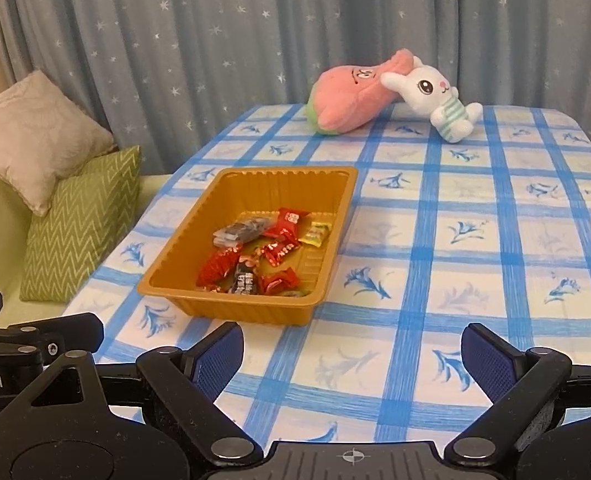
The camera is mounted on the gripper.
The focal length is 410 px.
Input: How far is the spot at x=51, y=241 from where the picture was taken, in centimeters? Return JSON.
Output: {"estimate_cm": 104.2}
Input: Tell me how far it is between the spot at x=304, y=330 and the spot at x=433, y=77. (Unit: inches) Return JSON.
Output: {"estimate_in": 20.7}
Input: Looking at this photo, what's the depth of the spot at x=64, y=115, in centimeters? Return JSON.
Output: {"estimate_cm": 120.1}
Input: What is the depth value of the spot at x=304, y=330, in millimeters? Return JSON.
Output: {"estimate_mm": 443}
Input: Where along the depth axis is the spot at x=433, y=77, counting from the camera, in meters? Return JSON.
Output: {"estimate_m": 0.689}
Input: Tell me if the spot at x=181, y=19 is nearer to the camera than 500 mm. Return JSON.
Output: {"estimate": false}
